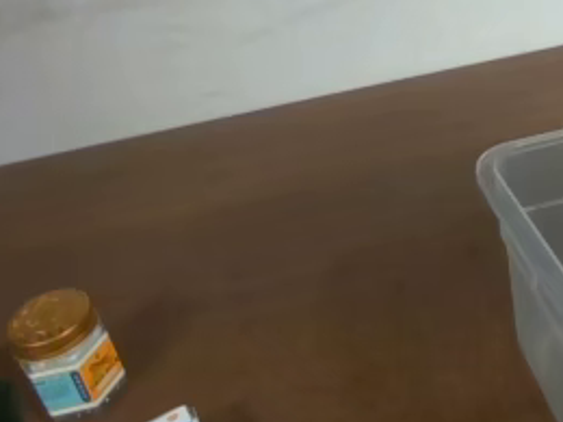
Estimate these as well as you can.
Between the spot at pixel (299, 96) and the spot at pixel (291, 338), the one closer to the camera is the spot at pixel (291, 338).
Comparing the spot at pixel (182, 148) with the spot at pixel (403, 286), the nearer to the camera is the spot at pixel (403, 286).
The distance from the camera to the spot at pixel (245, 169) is 53.3 cm.
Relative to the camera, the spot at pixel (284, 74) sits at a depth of 60.8 cm.
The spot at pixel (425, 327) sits 35.3 cm from the camera.
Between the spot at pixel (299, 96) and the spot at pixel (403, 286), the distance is 28.1 cm.
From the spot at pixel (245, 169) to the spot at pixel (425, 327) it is 22.4 cm.
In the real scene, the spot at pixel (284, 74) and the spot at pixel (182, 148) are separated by 10.8 cm, point to point.
